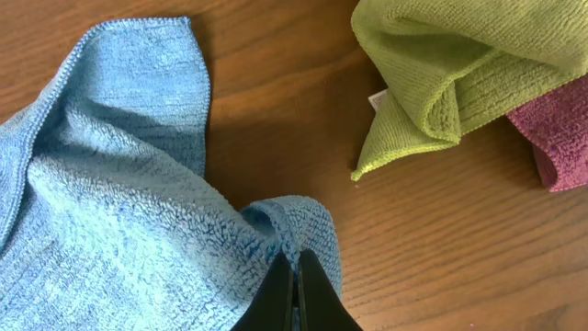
[INFO] further back: the spot at pixel (371, 121) or the spot at pixel (390, 150): The spot at pixel (371, 121)
[INFO] the maroon cloth at (556, 128) z distance from camera: 16.5 cm
[INFO] depth reading for the spot at pixel (429, 65): 16.2 cm
[INFO] distance camera to the spot at pixel (482, 297): 18.0 cm
